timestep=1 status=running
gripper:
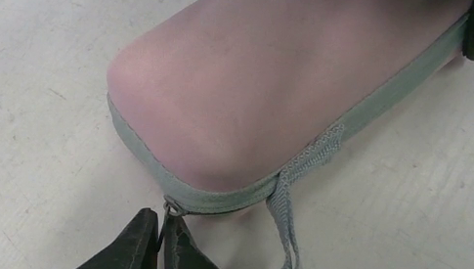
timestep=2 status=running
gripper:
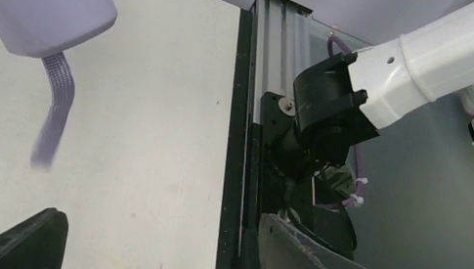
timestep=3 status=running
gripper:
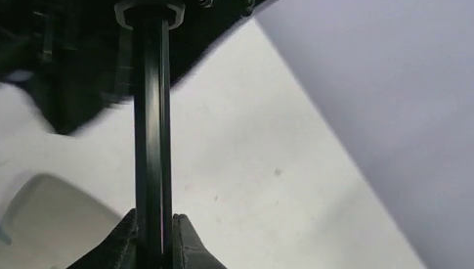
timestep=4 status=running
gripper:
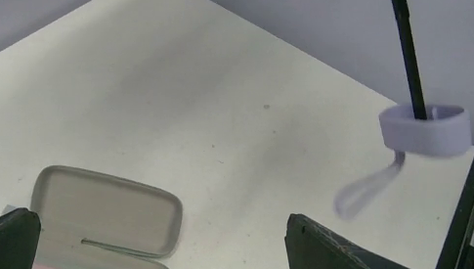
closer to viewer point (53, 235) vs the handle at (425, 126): The handle at (425, 126).
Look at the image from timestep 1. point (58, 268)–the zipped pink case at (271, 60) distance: 4.4 inches.
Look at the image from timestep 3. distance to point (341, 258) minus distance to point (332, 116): -6.8 inches.
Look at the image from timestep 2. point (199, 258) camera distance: 16.5 inches.
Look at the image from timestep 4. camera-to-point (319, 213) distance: 23.6 inches.
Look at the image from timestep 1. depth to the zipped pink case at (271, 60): 5.1 inches.
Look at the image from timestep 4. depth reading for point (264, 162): 24.8 inches.
